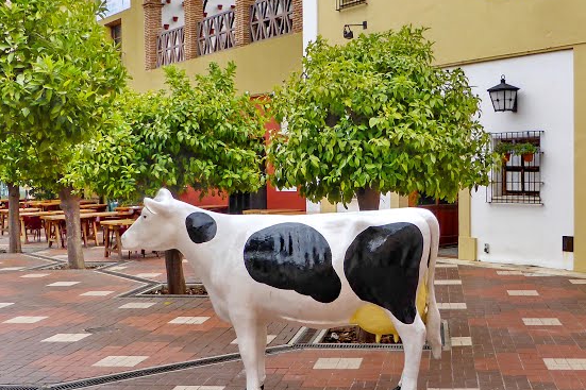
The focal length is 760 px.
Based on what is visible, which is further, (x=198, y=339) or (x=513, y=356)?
(x=198, y=339)

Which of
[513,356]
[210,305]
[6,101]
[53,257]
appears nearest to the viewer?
[6,101]

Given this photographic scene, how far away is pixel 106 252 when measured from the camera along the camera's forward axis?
54.6 ft

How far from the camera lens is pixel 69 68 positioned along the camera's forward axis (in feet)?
17.8

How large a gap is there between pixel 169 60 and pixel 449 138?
637 inches

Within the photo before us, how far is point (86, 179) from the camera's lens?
1011cm

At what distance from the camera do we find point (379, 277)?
5.26 meters

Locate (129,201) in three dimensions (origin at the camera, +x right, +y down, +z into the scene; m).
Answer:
(-2.15, 0.09, 10.24)

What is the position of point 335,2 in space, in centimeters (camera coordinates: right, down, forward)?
(90, -399, 1586)

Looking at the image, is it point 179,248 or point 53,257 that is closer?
point 179,248

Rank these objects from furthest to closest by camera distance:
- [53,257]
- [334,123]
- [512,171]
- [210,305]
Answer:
1. [53,257]
2. [512,171]
3. [210,305]
4. [334,123]

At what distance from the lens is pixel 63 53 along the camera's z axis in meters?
5.79

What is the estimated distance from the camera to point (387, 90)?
788cm

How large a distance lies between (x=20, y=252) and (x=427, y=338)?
13.5 meters

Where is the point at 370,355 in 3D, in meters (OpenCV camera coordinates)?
(0.74, 1.53, 7.15)

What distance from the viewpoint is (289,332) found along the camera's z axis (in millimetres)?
8301

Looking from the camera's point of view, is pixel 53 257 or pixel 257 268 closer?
pixel 257 268

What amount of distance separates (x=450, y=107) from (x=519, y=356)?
9.31 feet

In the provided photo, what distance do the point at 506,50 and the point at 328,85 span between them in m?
5.80

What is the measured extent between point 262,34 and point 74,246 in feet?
23.5

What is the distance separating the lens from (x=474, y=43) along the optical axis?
42.9 feet

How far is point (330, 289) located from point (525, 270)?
7763 mm

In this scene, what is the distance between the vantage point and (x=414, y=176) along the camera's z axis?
7688mm
